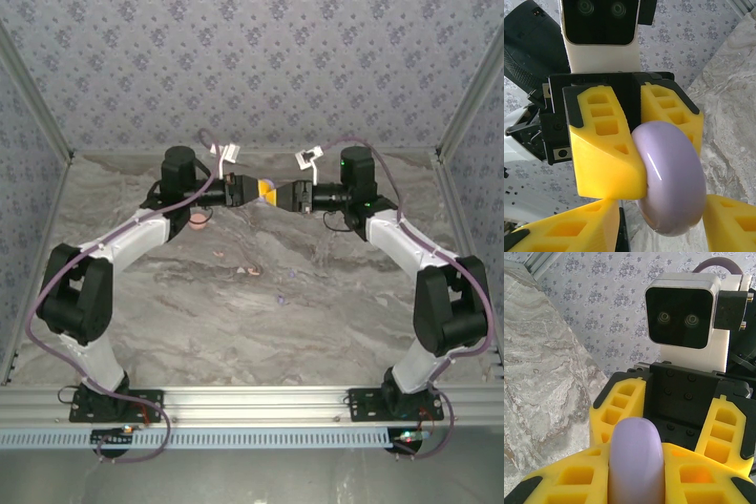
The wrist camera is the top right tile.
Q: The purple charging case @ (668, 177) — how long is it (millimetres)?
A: 43mm
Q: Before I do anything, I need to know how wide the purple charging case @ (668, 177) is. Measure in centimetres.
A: 2.0cm
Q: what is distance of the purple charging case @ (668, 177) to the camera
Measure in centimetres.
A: 7.1cm
